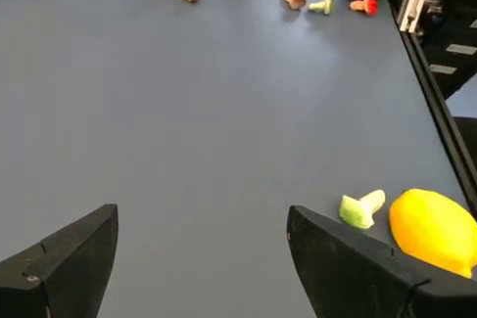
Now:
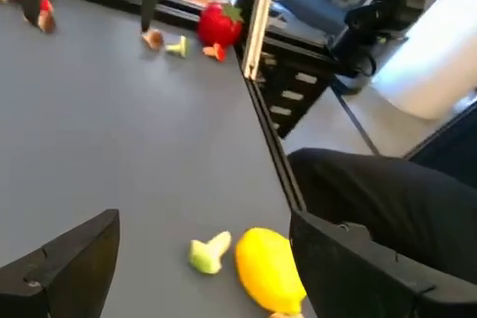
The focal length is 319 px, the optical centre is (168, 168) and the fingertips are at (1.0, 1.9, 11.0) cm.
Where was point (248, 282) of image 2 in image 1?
[405, 239]
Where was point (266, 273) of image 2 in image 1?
[429, 233]
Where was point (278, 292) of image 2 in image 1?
[445, 252]
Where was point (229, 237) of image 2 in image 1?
[383, 195]
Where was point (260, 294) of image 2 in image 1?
[420, 252]
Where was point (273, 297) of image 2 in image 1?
[438, 257]
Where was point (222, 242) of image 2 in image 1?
[375, 199]
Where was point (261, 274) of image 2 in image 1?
[422, 233]
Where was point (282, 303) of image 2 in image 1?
[453, 265]
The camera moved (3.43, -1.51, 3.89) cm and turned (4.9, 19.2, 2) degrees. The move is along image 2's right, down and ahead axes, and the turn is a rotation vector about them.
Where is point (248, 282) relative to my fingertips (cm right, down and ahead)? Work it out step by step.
Same point in image 1: (405, 239)
Lens distortion: small
Corrected for the turn = (405, 239) rotated by (-4.9, -19.2, -2) degrees = (273, 249)
Parallax in y = 249 - 282 = -33 px
Pixels from centre = 249 - 168 = 81 px
Depth = (focal length × move down - pixels from centre × move ahead) / parallax = (319 × (-1.51) - 81 × 3.89) / (-33) = (-481.69 - 315.09) / (-33) = -796.78 / (-33) = 24.1 cm
Right of the camera = (x - centre x) × depth / focal length = (248 - 168) × 24.1 / 319 = 6.0 cm
Down from the camera = (y - centre y) × depth / focal length = (282 - 168) × 24.1 / 319 = 8.6 cm
From the fingertips = (right, down, depth) - fingertips = (6.0, 8.6, 24.1) - (1.0, 1.9, 11.0) = (5.0, 6.7, 13.1) cm
Is that point where the fingertips would close? no
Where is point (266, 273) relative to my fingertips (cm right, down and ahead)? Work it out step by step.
Same point in image 1: (429, 233)
Lens distortion: small
Corrected for the turn = (429, 233) rotated by (-4.9, -19.2, -2) degrees = (290, 242)
Parallax in y = 242 - 273 = -31 px
Pixels from centre = 242 - 168 = 74 px
Depth = (focal length × move down - pixels from centre × move ahead) / parallax = (319 × (-1.51) - 74 × 3.89) / (-31) = (-481.69 - 287.86) / (-31) = -769.55 / (-31) = 24.8 cm
Right of the camera = (x - centre x) × depth / focal length = (266 - 168) × 24.8 / 319 = 7.6 cm
Down from the camera = (y - centre y) × depth / focal length = (273 - 168) × 24.8 / 319 = 8.2 cm
From the fingertips = (right, down, depth) - fingertips = (7.6, 8.2, 24.8) - (1.0, 1.9, 11.0) = (6.6, 6.3, 13.8) cm
Is that point where the fingertips would close? no
